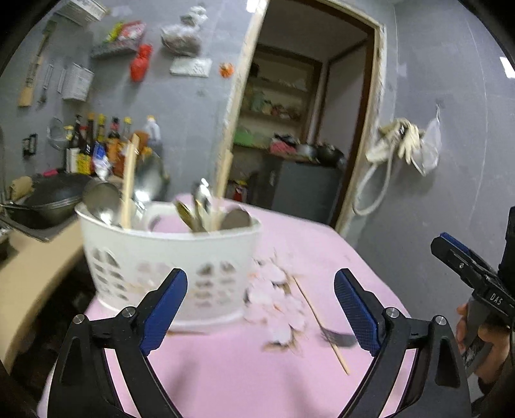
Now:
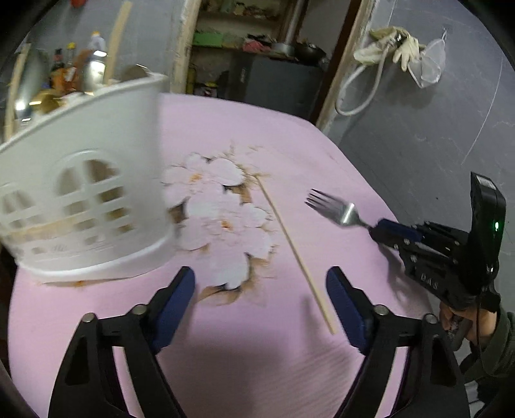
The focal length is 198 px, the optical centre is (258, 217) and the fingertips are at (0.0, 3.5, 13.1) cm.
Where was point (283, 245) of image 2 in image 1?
[312, 322]
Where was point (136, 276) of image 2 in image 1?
[216, 334]
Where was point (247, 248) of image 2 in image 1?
[290, 323]
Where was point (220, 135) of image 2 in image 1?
[266, 244]
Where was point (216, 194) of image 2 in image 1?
[268, 288]
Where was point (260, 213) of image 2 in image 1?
[297, 302]
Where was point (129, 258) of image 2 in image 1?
[217, 320]
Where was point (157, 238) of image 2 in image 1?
[233, 311]
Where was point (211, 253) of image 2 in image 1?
[268, 323]
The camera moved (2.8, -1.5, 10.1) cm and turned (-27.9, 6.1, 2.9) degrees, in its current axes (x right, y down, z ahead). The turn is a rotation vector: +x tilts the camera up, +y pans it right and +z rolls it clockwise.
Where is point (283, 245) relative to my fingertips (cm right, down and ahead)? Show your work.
Match in image 1: (312, 322)
Lens distortion: too large to triangulate
Depth ≈ 18.3 cm
Right of the camera = (x - centre x) * depth / focal length = (283 - 258) * 18.3 / 198 = 2.3 cm
Down from the camera = (y - centre y) * depth / focal length = (245 - 217) * 18.3 / 198 = 2.6 cm
Offset = (right, down, depth) - fingertips = (2.3, 2.6, 18.3) - (0.0, 3.5, 13.1) = (2.3, -0.9, 5.2) cm
Would closing now pinch that exact spot? no
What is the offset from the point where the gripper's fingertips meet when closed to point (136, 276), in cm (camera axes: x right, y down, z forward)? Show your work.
Match in image 1: (216, 334)
Lens distortion: too large to triangulate
Depth ≈ 12.7 cm
Right of the camera ≈ -9.4 cm
Down from the camera ≈ 4.6 cm
Offset = (right, down, depth) - fingertips = (-9.4, 4.6, 12.7) - (0.0, 3.5, 13.1) = (-9.4, 1.1, -0.4) cm
Would closing now pinch that exact spot? no
